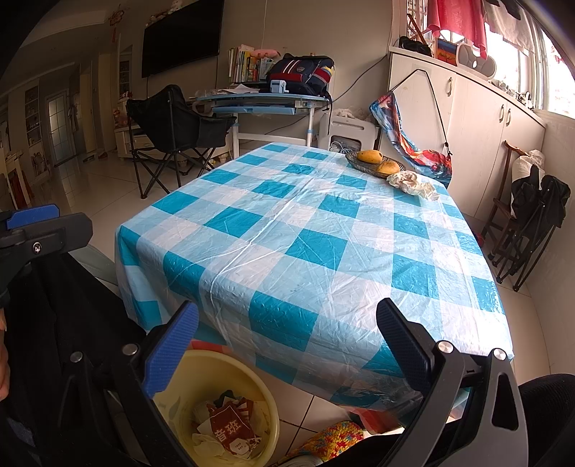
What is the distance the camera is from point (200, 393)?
35.6cm

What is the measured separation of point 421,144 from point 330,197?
1.12 meters

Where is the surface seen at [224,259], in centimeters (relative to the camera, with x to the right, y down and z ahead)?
(-6.0, 1.8, 20.6)

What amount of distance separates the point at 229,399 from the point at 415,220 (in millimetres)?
484

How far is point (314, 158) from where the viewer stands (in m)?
0.49

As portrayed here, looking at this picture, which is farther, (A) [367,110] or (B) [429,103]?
(A) [367,110]

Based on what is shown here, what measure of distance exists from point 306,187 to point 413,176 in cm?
21.5

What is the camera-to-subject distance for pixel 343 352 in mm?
160

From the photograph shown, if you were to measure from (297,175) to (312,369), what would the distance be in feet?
1.05

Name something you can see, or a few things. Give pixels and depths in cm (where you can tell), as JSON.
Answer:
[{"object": "black folding chair", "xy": [173, 126], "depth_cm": 84.1}, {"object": "yellow basin", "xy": [269, 400], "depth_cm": 23.9}, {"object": "crumpled white wrapper", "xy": [413, 183], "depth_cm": 36.6}, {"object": "red wrapper", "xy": [230, 429]}, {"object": "blue checked tablecloth", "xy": [306, 244], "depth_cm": 23.7}]

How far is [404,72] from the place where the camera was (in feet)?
2.76

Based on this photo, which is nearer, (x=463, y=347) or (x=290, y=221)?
(x=463, y=347)

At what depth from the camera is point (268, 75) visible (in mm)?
1006

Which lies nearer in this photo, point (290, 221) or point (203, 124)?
point (290, 221)

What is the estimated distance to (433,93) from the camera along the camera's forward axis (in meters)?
0.83

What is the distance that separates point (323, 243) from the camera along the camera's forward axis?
0.24 meters

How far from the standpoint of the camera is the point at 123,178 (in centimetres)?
153.1

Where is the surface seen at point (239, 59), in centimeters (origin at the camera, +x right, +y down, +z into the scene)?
(-34.5, -130.6, 115.9)
